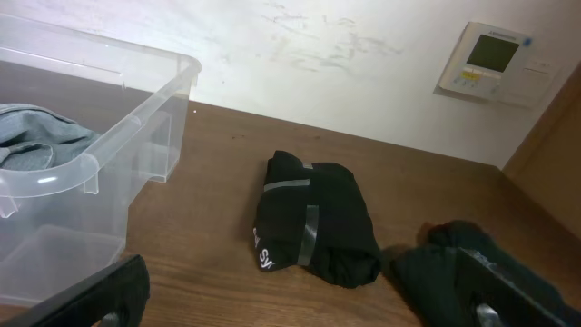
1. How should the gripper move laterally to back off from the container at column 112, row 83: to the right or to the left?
Right.
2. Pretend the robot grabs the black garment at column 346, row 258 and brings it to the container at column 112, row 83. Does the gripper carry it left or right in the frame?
Left.
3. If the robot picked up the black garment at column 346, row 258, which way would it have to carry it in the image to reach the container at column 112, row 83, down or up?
Up.
